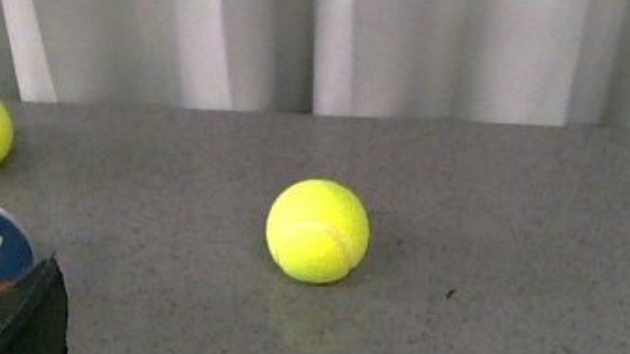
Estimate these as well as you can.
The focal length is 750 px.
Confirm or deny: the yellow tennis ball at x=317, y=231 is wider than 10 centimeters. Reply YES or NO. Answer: NO
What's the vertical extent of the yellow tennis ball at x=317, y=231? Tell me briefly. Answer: The yellow tennis ball at x=317, y=231 stands 6.2 centimeters high.
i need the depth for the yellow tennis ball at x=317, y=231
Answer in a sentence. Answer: Relative to the camera, the yellow tennis ball at x=317, y=231 sits at a depth of 47.0 centimeters.
